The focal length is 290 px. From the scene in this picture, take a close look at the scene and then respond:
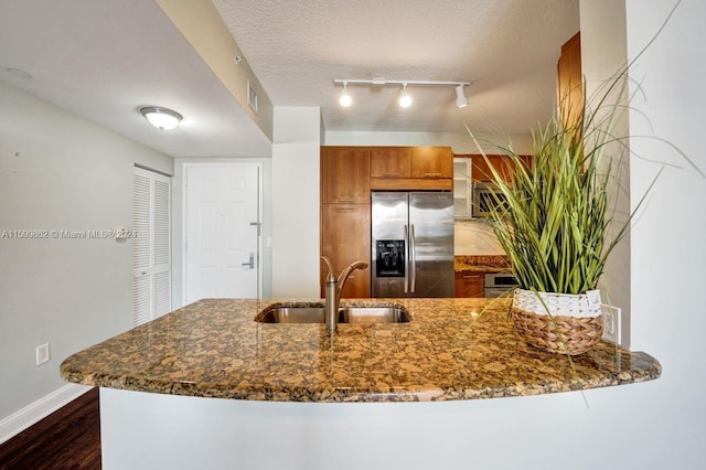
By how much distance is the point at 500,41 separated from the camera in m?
1.98

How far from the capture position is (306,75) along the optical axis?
7.76 ft

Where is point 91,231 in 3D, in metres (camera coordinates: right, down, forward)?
(-2.18, -0.03, 2.40)

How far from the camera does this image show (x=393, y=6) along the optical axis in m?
1.66

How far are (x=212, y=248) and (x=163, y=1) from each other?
109 inches

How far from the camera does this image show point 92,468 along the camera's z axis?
61.6 inches

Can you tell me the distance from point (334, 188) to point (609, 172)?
2385 mm

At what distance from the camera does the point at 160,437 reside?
851 mm

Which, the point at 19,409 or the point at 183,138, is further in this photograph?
the point at 183,138

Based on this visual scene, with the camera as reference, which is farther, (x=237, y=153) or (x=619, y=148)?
(x=237, y=153)

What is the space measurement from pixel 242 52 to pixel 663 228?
8.14 feet

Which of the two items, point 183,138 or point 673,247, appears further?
point 183,138

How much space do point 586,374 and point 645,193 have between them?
1.88 ft

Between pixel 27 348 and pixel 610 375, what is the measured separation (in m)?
3.04

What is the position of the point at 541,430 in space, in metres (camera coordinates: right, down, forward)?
(0.54, 0.56, 0.83)

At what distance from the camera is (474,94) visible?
2723 millimetres

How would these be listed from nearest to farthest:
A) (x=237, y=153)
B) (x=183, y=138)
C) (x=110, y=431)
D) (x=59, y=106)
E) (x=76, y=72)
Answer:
(x=110, y=431), (x=76, y=72), (x=59, y=106), (x=183, y=138), (x=237, y=153)

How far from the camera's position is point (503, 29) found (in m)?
1.87

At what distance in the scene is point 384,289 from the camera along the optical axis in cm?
300

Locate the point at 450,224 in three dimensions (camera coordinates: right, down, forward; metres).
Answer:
(1.02, -0.11, 3.02)

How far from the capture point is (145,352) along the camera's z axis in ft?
2.80

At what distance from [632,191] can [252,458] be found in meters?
1.37

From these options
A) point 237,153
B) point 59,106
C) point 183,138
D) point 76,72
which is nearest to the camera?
point 76,72
